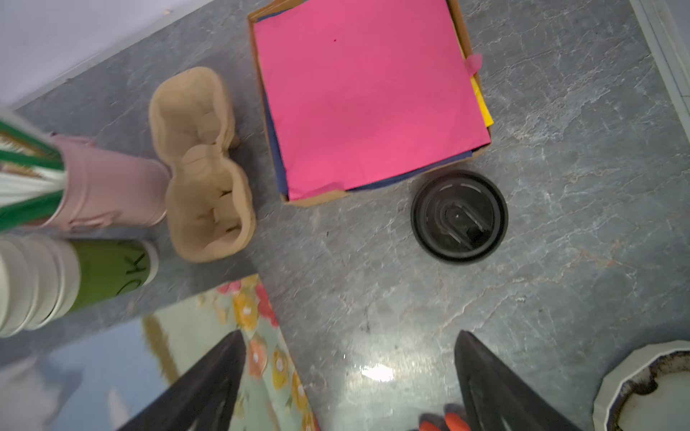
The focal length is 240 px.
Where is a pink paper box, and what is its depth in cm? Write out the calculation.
Pixel: (366, 101)
Edge pixels: (264, 108), (476, 72)
Size in pixels = √((476 - 264)² + (108 - 72)²) = 215 px
True size ≈ 21.4 cm
Depth = focal length × true size / size in pixels = 240 × 21.4 / 215 = 23.9 cm
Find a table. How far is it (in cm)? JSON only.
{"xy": [560, 261], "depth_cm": 24.9}
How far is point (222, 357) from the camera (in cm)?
8.0
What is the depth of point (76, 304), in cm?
25.5
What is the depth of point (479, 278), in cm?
26.3
